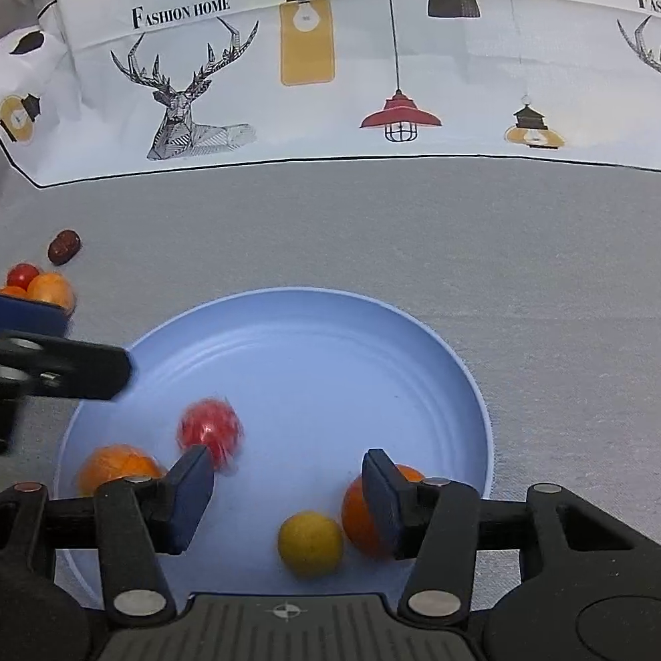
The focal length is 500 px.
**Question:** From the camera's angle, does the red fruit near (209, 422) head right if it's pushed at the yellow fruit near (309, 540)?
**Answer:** Yes

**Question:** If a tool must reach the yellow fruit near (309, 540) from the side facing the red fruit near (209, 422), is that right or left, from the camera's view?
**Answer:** Left

